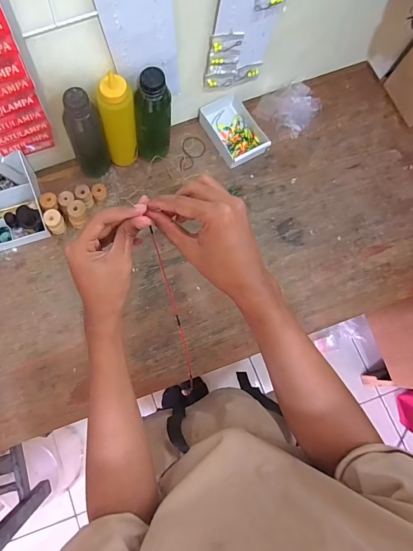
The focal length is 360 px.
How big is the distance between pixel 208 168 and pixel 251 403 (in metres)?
0.46

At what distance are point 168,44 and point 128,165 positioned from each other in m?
0.23

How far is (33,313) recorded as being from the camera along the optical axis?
0.62m

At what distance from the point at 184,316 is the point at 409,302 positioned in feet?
2.20

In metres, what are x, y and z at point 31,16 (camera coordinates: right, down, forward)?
(-0.226, -0.328, 0.437)

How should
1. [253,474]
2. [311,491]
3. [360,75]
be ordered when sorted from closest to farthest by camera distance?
[311,491] → [253,474] → [360,75]

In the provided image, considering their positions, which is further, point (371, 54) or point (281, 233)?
point (371, 54)

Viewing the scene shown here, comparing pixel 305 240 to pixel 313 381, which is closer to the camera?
pixel 313 381

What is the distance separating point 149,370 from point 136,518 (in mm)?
314

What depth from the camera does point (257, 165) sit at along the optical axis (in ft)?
2.47

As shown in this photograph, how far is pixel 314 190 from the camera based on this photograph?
0.76 meters

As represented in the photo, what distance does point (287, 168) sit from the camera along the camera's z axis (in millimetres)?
769

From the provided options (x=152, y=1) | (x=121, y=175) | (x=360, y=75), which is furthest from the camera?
(x=360, y=75)

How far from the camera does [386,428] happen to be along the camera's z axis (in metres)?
1.40

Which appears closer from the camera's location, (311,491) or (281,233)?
(311,491)

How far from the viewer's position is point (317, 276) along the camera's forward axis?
721 mm

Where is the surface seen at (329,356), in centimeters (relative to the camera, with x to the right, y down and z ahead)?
(44.5, 31.2, 143.0)

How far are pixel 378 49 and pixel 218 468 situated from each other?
3.102ft

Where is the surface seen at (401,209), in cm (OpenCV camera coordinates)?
(36.6, -12.3, 77.1)

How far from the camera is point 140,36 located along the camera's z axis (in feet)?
1.70

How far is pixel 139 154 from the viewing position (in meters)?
0.72

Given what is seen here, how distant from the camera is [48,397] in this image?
1.939 ft

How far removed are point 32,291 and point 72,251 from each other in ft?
1.19
